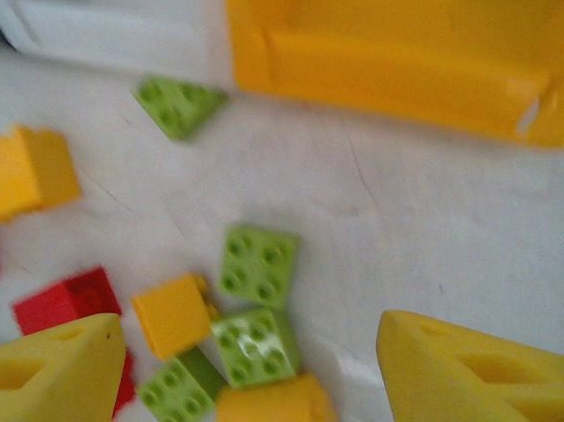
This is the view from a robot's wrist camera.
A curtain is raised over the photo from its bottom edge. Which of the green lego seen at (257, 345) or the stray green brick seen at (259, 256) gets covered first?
The green lego.
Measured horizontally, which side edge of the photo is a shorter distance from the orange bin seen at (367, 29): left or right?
Right.
